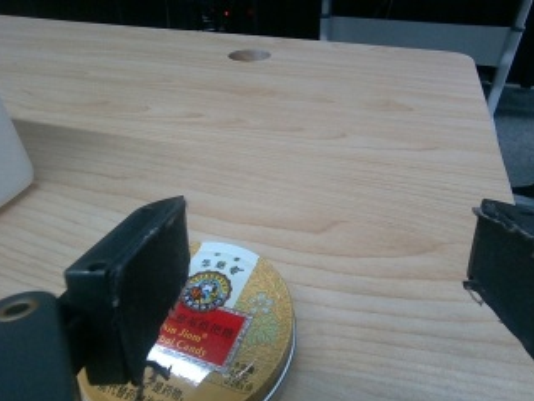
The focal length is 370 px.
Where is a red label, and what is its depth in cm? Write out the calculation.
Location: (197, 332)
Opposite edges: (192, 355), (208, 312)
Apparent size = sqrt((208 - 192)^2 + (355 - 312)^2) = 46 px
Real size: about 1.4 cm
Depth = focal length * real size / apparent size = 370 * 1.4 / 46 = 11.3 cm
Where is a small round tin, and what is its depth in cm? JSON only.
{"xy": [224, 347], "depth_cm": 11.1}
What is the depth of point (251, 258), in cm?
13.9
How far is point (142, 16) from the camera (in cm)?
172.4
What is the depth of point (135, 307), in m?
0.070
